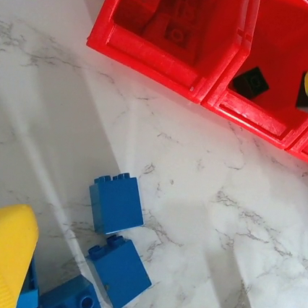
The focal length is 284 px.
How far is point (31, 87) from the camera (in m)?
0.24
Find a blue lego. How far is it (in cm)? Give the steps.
Position in the image: (116, 203)
Opposite edges: (92, 207), (140, 200)
Apparent span = sqrt((140 - 92)^2 + (207 - 200)^2) = 49 px
True span ≈ 3.9 cm
Depth = focal length * true span / apparent span = 284 * 3.9 / 49 = 22.6 cm
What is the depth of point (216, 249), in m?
0.28
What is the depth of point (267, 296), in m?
0.30
